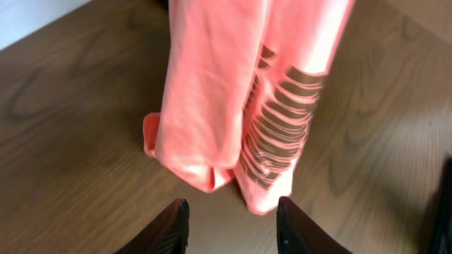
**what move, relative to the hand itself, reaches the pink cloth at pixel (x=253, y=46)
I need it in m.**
0.018 meters right, 0.053 meters up, 0.093 meters forward

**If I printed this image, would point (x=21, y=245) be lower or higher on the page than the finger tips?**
lower

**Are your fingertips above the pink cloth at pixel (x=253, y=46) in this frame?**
no

